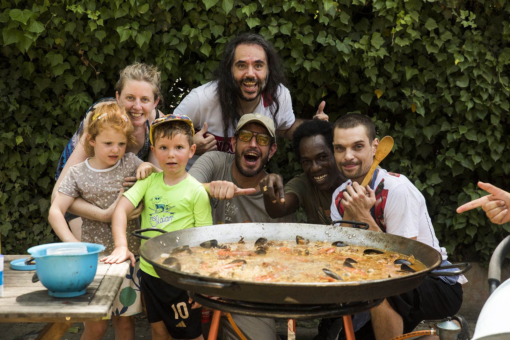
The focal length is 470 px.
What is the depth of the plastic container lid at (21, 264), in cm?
227.5
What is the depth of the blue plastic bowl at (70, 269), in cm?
184.3
